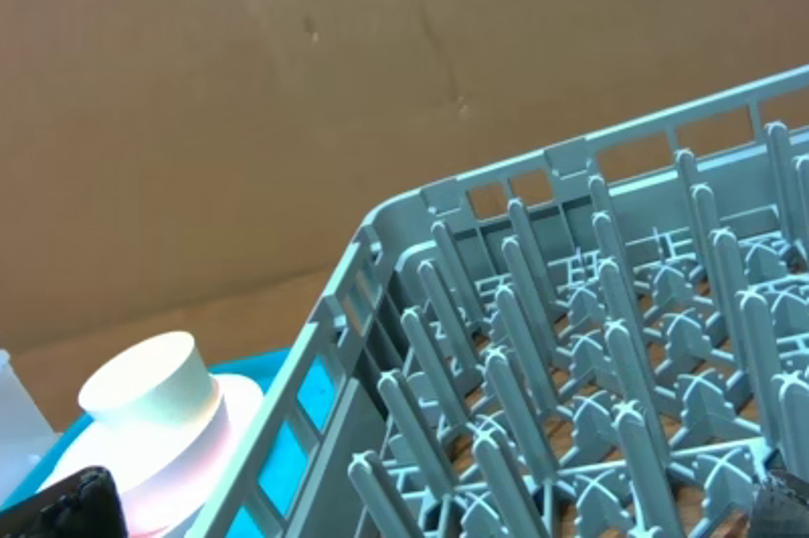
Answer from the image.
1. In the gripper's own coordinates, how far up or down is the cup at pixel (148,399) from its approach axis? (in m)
You'd move 0.162 m down.
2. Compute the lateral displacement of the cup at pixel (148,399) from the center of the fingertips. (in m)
0.170 m left, more or less.
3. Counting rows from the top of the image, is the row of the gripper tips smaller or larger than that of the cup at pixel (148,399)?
The row number is larger for the gripper tips.
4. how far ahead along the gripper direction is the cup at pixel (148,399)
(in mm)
Around 246 mm forward.
